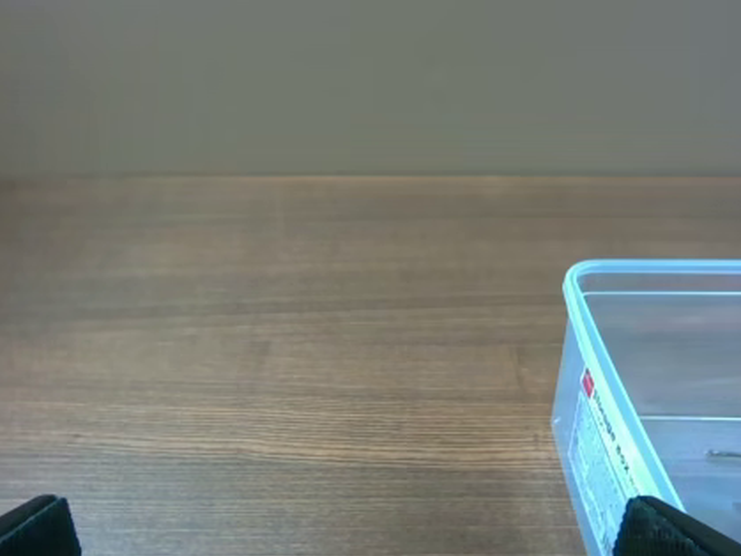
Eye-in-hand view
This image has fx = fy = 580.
i need the depth for the container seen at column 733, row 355
Approximately 296 millimetres.
right shift needed to reach the container?
Yes.
